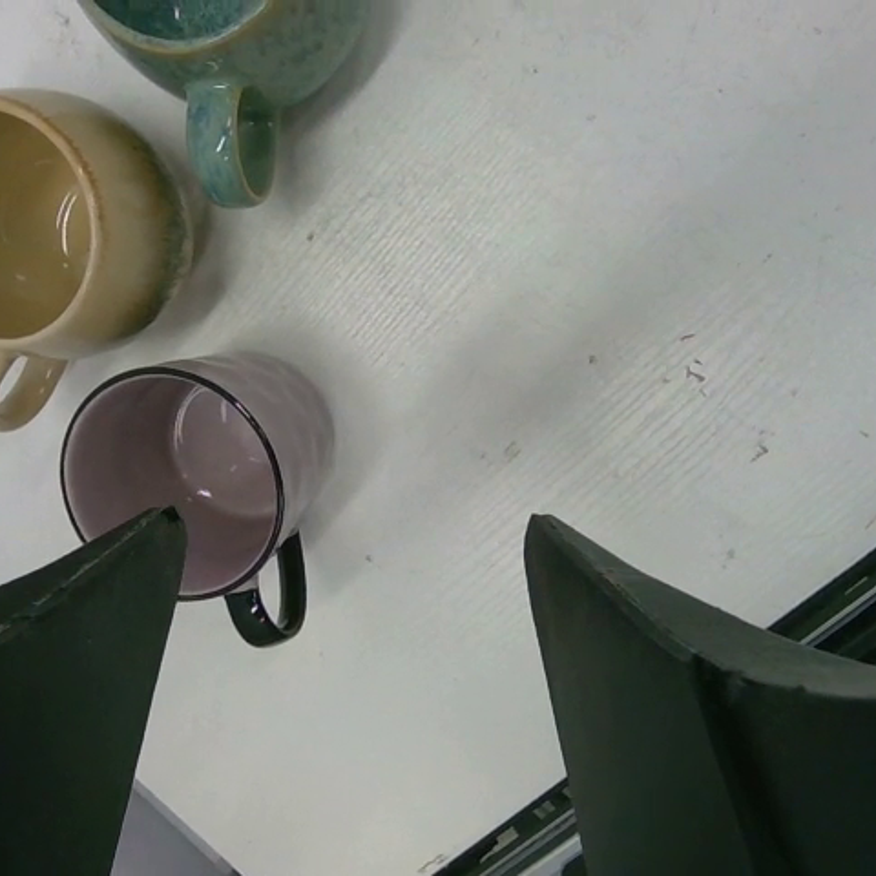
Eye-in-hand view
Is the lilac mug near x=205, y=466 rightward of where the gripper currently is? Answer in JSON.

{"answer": false}

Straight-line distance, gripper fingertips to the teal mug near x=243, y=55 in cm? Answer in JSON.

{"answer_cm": 17}

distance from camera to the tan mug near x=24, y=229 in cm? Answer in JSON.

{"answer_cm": 30}

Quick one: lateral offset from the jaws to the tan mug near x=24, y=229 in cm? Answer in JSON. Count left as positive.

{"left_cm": 15}

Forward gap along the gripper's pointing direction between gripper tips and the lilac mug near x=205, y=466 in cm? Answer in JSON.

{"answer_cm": 13}

